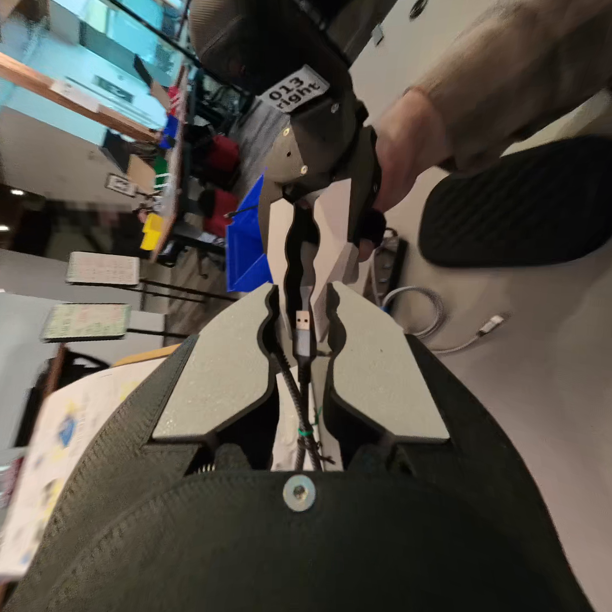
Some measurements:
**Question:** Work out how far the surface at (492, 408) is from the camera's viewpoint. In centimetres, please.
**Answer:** 29.2 centimetres

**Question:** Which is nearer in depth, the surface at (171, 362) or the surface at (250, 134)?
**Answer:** the surface at (171, 362)

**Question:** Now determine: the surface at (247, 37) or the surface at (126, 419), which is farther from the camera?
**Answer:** the surface at (247, 37)

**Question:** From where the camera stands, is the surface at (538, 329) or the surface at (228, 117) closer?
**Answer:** the surface at (538, 329)

